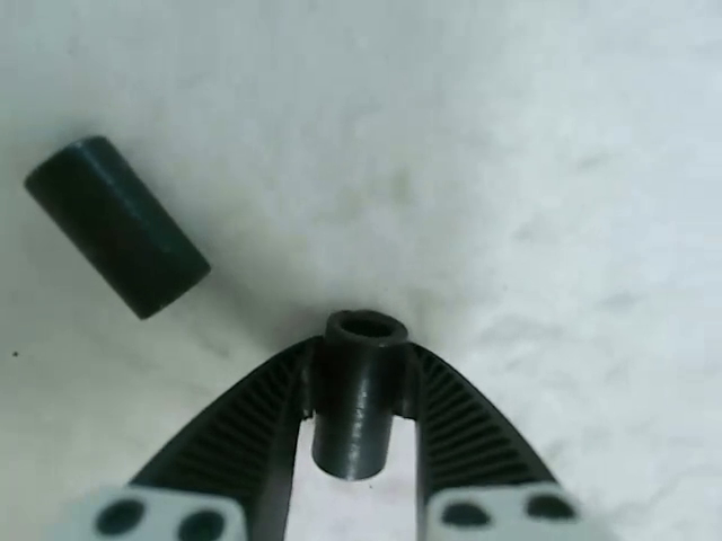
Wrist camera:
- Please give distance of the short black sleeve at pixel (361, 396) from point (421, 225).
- Around 43 mm
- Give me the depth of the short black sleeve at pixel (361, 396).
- Around 118 mm
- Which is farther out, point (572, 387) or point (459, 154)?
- Point (572, 387)
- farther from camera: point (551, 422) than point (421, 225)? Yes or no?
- Yes
